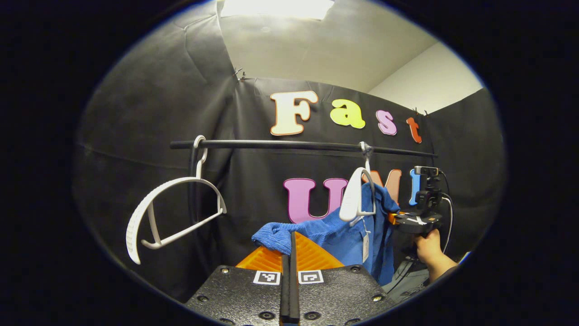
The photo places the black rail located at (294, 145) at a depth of 27.6 centimeters.
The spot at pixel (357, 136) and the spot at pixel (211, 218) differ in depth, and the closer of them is the spot at pixel (211, 218).
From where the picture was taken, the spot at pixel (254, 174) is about 66.7 centimeters away.
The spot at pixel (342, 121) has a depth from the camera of 75.6 centimeters.
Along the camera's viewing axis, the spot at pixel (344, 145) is 29.9 centimeters out.
